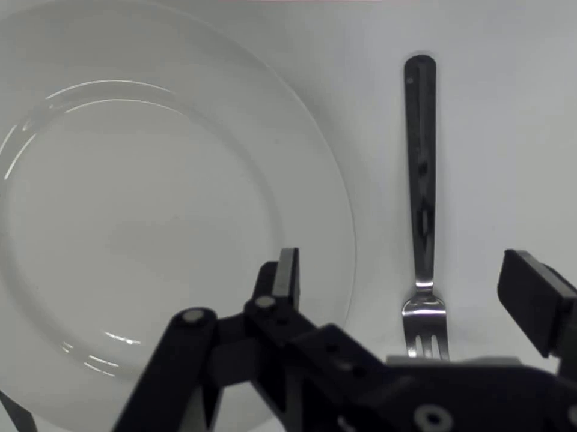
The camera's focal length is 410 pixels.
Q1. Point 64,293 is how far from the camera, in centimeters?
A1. The camera is 26.6 cm from point 64,293.

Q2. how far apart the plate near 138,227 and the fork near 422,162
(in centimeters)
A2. 16.4 cm or so.

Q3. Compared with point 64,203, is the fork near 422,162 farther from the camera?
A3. no

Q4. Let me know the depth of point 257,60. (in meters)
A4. Approximately 0.192 m.

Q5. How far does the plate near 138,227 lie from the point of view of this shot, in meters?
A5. 0.246 m, roughly.

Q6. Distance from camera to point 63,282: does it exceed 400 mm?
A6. no

